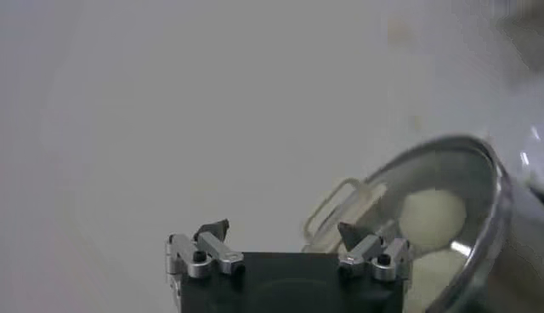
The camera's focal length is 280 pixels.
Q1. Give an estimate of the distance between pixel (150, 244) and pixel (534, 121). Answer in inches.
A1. 39.3 in

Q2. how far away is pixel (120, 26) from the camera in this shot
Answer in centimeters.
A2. 66.6 cm

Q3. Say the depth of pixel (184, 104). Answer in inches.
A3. 26.2 in

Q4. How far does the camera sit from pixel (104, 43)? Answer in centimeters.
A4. 66.0 cm

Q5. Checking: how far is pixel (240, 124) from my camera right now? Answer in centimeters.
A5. 67.0 cm

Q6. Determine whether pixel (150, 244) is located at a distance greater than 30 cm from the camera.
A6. Yes

